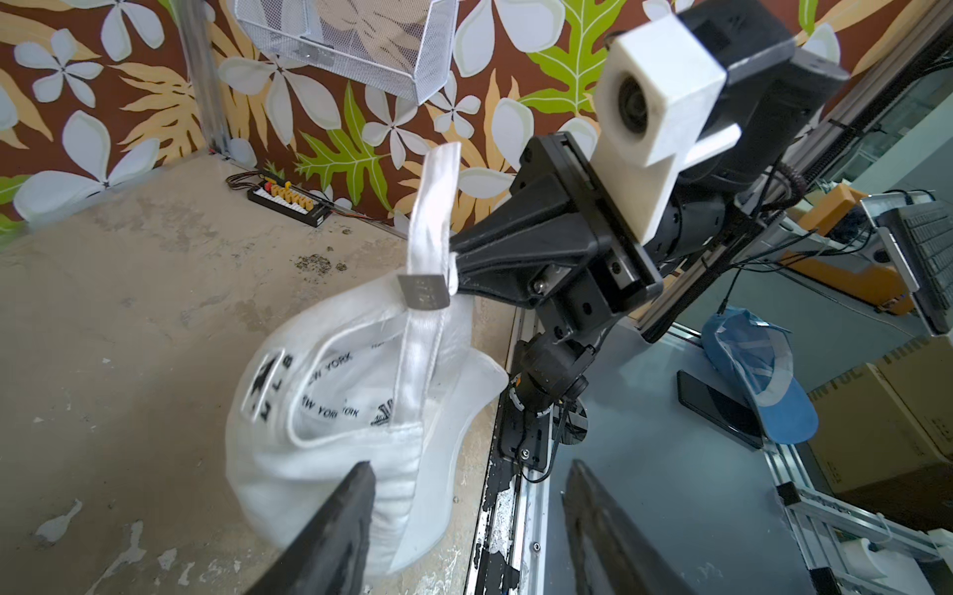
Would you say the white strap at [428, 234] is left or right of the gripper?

left

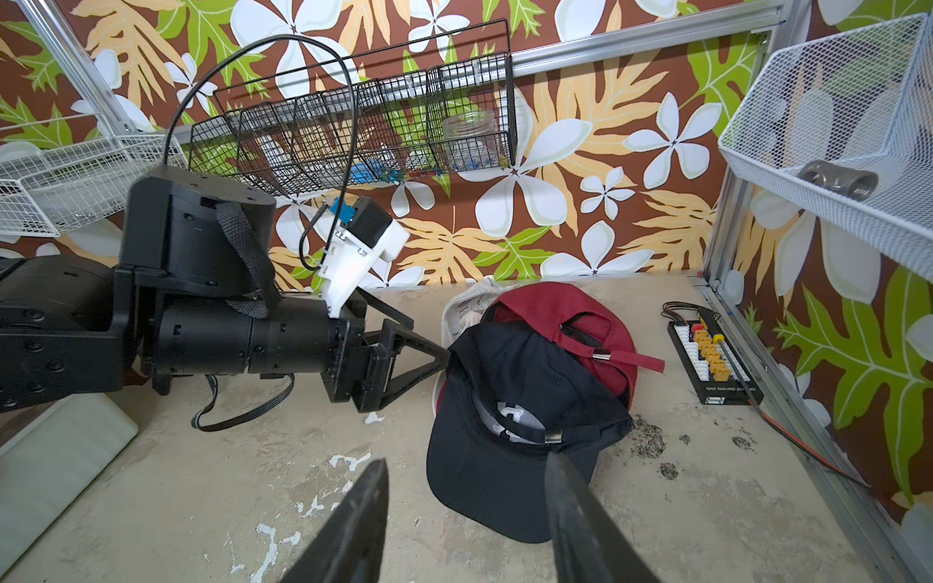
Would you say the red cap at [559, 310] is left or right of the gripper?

right

